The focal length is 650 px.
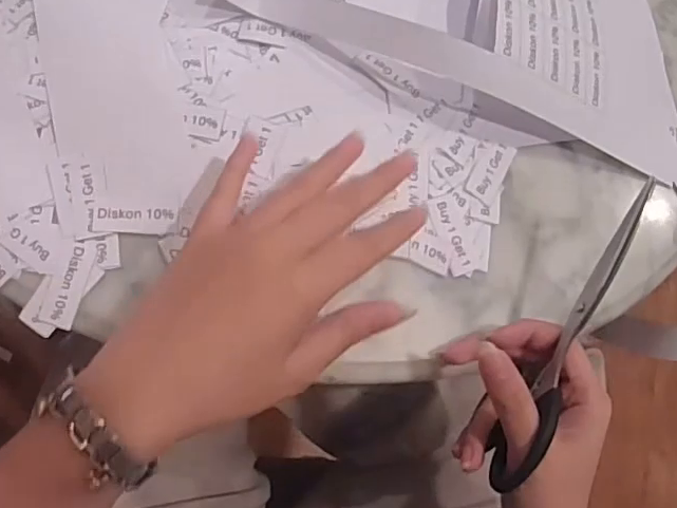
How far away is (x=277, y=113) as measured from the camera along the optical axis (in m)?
0.31

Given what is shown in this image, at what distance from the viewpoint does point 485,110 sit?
0.34m

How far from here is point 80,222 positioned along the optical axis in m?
0.28

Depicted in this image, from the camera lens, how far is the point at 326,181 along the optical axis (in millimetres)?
258

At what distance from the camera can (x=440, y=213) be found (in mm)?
322

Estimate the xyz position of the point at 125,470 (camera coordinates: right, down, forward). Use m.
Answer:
(-0.073, 0.074, 0.206)

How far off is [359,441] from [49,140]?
0.26 meters

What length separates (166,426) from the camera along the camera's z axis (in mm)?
208

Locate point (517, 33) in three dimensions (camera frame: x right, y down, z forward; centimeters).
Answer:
(9.6, -11.6, 31.9)

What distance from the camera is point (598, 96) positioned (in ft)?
1.13

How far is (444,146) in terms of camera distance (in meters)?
0.33

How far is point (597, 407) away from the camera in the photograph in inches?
10.66

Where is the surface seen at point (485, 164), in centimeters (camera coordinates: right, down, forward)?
(7.7, -4.8, 33.3)
